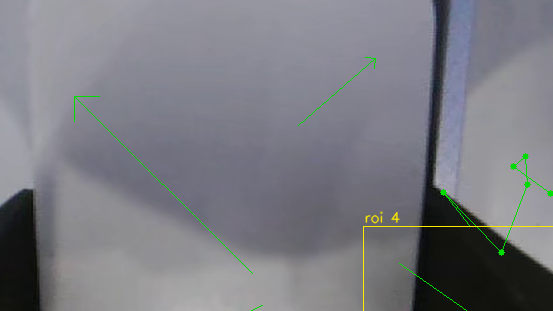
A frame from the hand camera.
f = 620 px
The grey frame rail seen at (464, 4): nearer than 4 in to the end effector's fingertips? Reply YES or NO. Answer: YES
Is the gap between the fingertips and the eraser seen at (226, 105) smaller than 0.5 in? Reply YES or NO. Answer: NO
